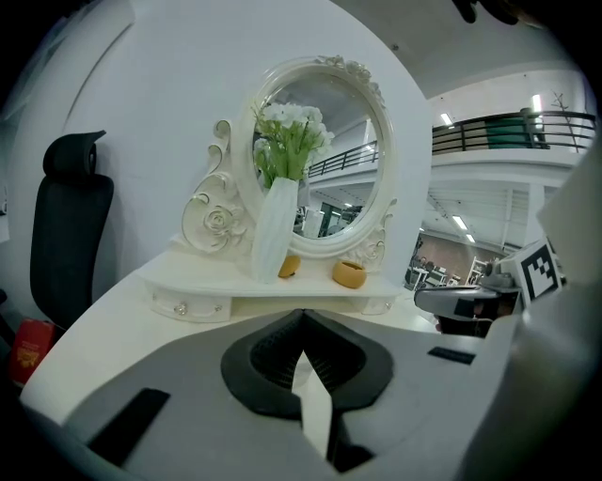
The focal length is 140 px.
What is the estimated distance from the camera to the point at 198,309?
0.206 m

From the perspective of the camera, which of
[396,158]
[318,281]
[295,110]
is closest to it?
[295,110]

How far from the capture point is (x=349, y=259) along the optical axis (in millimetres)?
465

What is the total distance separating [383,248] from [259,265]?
46.7 cm

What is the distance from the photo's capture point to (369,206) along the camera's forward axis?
1.555 ft

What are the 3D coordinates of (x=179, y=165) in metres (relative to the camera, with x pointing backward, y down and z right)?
(-0.247, -0.174, -0.284)

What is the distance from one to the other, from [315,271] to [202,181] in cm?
37.0

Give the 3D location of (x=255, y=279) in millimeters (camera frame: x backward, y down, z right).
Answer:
(-271, 79, -92)

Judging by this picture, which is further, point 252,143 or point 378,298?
point 378,298

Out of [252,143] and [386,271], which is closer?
[252,143]

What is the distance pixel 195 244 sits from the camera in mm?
283

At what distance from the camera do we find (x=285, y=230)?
0.261m

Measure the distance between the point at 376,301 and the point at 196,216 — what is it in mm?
542

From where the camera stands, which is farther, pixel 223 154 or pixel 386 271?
pixel 386 271

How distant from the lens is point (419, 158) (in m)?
0.541

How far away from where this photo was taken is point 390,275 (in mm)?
610

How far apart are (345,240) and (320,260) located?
9.9 cm

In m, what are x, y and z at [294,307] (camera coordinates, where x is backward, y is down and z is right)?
(-0.360, 0.182, -0.017)

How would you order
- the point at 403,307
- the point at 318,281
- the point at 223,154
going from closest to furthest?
the point at 223,154, the point at 318,281, the point at 403,307

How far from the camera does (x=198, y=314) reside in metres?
0.207

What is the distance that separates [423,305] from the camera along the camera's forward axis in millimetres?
145

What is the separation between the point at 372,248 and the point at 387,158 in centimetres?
34.3

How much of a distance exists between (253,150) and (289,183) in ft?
0.429
